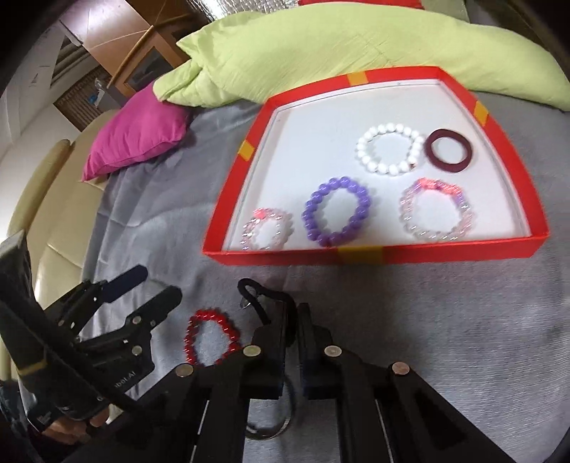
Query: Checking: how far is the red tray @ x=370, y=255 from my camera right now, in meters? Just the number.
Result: 0.122
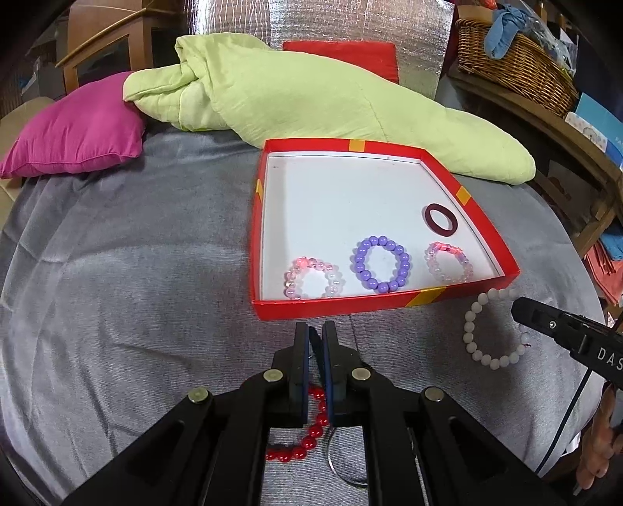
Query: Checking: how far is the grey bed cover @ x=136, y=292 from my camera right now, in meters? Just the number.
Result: 0.180
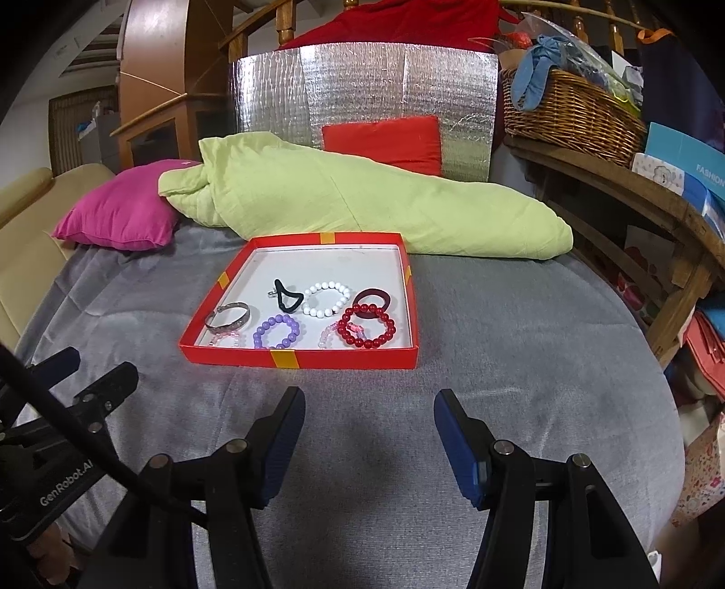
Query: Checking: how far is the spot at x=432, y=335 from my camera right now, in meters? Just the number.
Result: 0.308
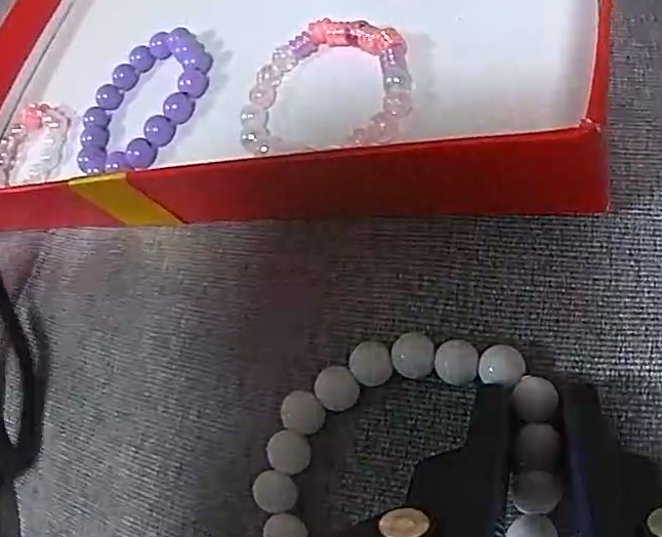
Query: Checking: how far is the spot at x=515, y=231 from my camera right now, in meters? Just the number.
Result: 0.138
